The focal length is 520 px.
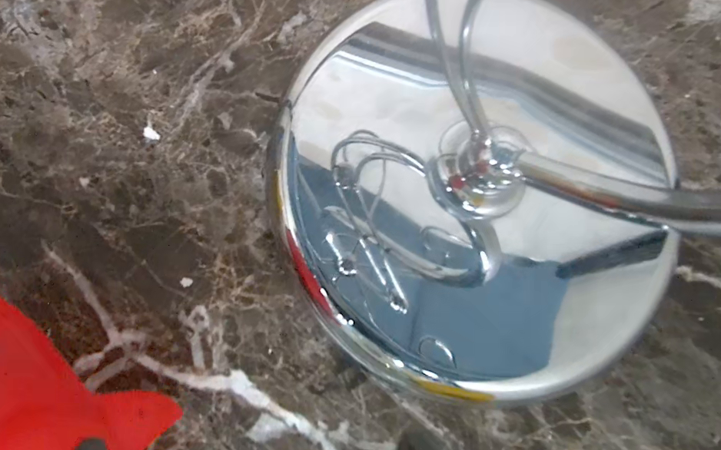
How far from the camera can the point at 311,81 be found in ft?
0.616

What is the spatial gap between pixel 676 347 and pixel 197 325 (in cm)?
17.2

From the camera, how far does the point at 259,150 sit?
0.653ft

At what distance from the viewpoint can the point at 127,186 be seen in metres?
0.187

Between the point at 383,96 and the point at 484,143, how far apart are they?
0.040 metres

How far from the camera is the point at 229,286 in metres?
0.190

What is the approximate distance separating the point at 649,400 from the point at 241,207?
157 mm

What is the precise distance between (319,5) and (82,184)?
11.9 cm

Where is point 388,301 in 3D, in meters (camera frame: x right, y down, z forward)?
(0.007, 0.023, 0.181)

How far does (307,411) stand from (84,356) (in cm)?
8.2

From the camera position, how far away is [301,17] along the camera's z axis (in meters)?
0.211

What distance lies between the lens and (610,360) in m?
0.190

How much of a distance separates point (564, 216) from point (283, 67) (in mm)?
114

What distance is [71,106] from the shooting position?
18.6 centimetres

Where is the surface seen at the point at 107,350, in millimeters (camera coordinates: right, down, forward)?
(-92, 43, 178)

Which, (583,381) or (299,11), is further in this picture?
(299,11)

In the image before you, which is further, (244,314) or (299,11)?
(299,11)

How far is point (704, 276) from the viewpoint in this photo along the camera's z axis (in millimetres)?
225

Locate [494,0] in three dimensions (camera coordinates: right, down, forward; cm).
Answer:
(4.8, -7.9, 20.2)

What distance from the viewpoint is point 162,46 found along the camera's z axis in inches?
7.76
